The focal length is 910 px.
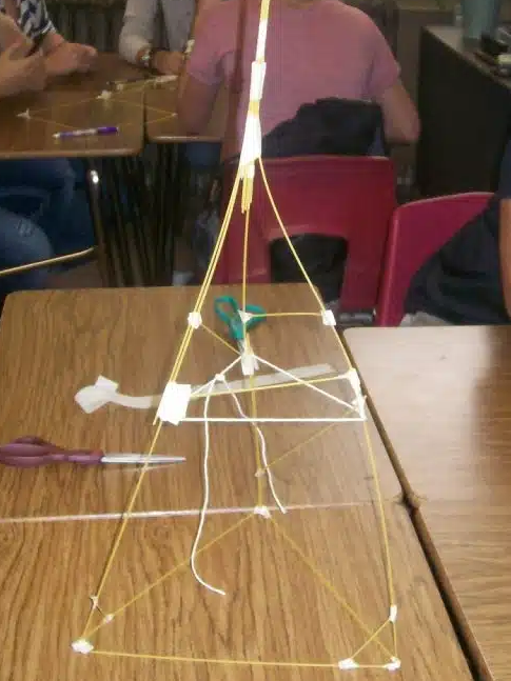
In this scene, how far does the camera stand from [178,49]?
334cm

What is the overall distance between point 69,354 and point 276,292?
1.10ft

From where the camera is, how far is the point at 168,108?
2577 mm

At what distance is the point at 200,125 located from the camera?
234 cm

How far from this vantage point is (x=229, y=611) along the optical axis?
76 centimetres

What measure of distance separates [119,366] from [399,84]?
5.07ft

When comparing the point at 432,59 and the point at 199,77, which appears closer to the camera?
the point at 199,77

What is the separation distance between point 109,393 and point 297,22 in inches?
54.5

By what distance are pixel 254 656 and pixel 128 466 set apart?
11.1 inches

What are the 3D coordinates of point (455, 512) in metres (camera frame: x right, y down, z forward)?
(0.19, 0.16, 0.87)

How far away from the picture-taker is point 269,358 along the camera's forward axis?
1.14 metres

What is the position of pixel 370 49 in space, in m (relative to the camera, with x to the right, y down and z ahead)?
(0.28, -0.72, 2.22)

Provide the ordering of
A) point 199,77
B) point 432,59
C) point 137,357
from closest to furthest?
point 137,357 < point 199,77 < point 432,59

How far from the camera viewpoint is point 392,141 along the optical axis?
2.43 meters

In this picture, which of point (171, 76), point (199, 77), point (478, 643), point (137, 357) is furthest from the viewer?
point (171, 76)

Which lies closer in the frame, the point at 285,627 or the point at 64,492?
the point at 285,627

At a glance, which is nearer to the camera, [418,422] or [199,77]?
[418,422]

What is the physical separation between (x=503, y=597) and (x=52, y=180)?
2.16 m

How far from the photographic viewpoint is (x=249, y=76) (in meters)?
2.18

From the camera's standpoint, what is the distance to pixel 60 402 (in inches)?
41.5

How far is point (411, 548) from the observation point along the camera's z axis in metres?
0.84

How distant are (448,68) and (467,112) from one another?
12.8 inches

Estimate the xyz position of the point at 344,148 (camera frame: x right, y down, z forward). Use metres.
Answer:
(0.20, -0.44, 2.06)
